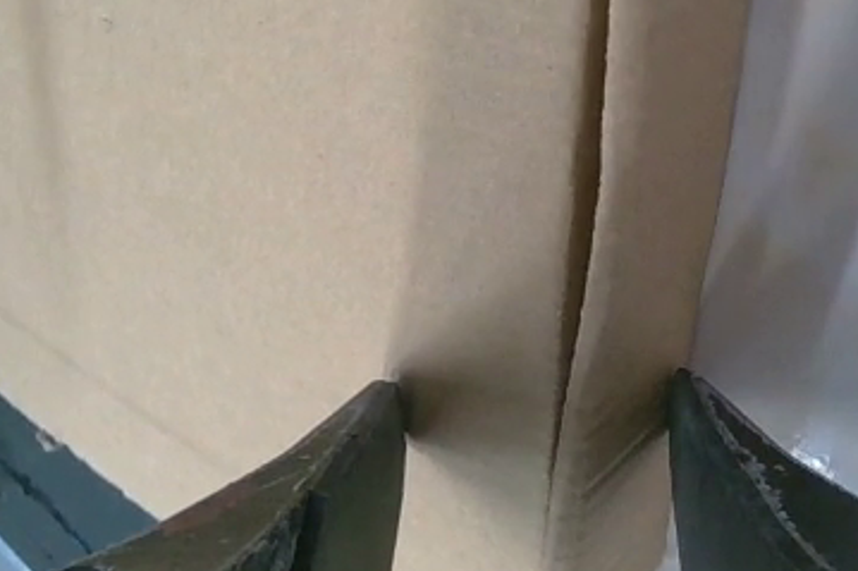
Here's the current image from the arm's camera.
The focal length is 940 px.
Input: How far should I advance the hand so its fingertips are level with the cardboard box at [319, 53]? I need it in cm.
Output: 2.7
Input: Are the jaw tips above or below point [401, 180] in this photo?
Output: Below
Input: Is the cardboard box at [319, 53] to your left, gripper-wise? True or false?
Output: True
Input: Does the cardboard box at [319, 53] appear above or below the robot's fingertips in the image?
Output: Above
